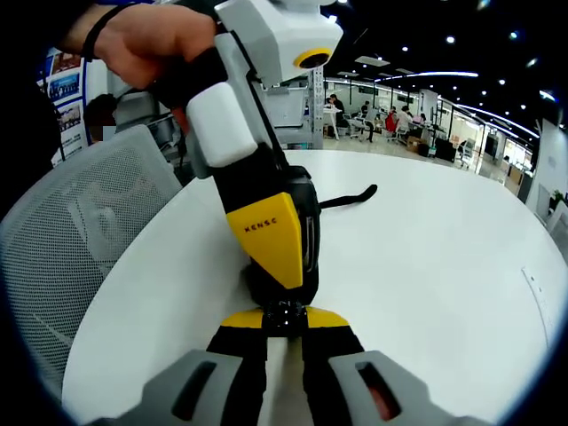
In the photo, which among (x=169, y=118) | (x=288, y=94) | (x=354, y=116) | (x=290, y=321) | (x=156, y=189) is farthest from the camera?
(x=354, y=116)

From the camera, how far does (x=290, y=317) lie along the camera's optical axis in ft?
0.332

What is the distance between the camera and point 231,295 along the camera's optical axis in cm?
14.0

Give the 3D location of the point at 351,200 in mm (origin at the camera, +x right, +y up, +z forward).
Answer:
(89, 27, 248)

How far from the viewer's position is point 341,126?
163.25 inches

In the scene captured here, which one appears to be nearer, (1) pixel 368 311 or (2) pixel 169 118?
(1) pixel 368 311

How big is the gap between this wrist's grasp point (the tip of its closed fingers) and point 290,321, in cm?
2.7

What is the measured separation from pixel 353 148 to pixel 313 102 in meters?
2.921

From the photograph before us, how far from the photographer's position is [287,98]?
3.032 ft

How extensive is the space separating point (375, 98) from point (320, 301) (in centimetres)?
638.6

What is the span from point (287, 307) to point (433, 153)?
5.039m

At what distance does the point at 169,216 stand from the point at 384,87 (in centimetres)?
681.2

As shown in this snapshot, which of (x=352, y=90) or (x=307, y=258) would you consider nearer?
(x=307, y=258)

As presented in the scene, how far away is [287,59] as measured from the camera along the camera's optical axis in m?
0.083

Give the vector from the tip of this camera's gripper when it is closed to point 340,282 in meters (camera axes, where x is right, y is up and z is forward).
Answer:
(0.041, 0.009, 0.022)

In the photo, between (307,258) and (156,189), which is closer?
(307,258)

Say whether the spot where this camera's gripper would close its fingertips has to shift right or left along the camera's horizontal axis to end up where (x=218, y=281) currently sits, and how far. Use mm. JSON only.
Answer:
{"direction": "left", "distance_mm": 64}

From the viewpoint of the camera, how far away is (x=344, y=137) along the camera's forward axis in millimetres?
4236

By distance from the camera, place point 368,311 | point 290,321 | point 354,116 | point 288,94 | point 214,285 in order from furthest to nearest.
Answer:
point 354,116 > point 288,94 > point 214,285 > point 368,311 > point 290,321

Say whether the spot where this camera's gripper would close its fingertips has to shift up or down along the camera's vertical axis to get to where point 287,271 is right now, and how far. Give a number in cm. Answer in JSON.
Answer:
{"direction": "up", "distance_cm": 3.7}

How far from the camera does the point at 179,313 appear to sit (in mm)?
121

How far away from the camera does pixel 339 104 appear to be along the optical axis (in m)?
4.000

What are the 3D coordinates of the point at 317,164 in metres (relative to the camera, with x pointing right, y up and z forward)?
(0.064, 0.117, 0.382)

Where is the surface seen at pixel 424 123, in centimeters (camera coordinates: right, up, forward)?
(360.6, 252.0, 344.6)

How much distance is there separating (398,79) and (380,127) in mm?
2196

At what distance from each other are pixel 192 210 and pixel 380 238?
0.822 ft

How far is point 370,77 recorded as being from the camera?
4361 millimetres
